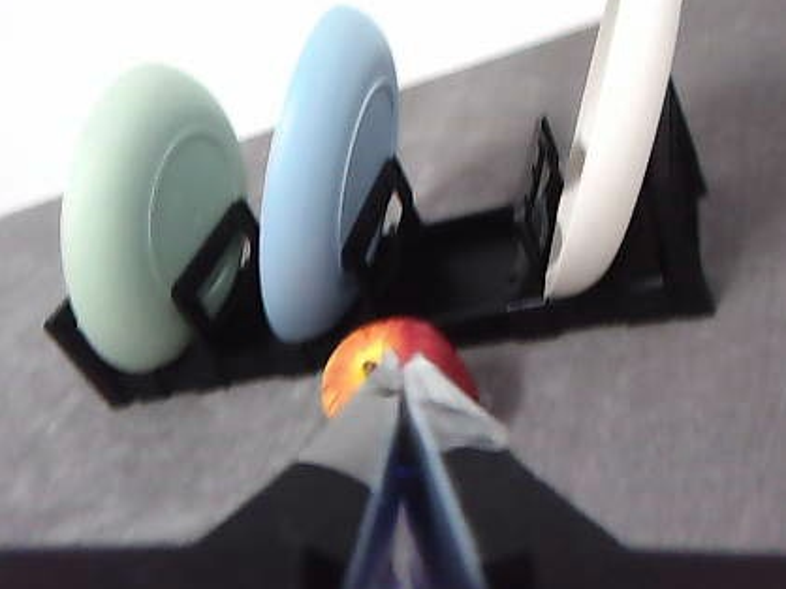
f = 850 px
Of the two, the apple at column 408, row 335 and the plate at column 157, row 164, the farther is the plate.
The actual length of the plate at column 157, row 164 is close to 17.4 centimeters.
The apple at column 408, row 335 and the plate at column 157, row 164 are 19.8 centimeters apart.
